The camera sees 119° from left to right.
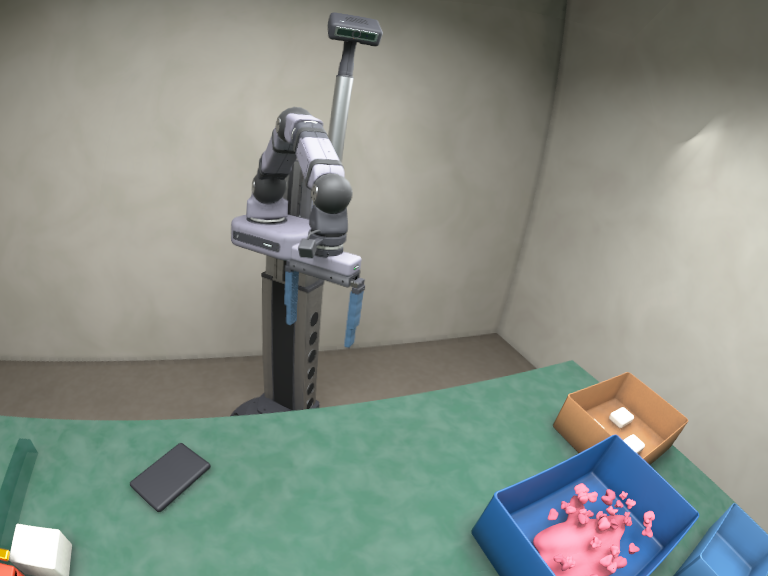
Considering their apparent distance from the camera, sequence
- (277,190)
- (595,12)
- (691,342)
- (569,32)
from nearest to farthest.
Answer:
(277,190)
(691,342)
(595,12)
(569,32)

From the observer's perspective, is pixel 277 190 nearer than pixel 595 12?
Yes

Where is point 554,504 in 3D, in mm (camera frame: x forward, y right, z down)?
(572, 328, 417)

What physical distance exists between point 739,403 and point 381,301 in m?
2.07

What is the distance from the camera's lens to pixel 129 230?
150.1 cm

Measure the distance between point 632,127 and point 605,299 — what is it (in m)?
0.99

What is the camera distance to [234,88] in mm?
1427

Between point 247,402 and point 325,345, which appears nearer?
point 247,402

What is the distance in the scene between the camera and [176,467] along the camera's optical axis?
52.4 centimetres

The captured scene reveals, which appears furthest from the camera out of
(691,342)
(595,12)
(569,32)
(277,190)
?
(569,32)

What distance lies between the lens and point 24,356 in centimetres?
144.7

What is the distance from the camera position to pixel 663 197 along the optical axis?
1460 millimetres

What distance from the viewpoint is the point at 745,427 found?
1011 millimetres

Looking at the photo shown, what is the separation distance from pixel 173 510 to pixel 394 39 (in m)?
2.02

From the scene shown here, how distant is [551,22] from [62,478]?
301.1 centimetres

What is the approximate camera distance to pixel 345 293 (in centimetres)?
212.2

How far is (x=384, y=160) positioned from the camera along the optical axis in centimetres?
186.1

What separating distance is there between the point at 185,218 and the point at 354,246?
0.91 metres

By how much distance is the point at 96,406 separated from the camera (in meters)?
1.39

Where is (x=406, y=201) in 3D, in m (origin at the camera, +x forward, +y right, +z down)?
(2.013, 0.125, -0.482)

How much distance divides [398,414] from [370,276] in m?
1.40

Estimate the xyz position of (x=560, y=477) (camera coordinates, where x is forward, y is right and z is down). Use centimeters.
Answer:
(56.8, 32.8, 35.2)

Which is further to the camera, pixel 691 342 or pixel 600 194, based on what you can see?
pixel 600 194
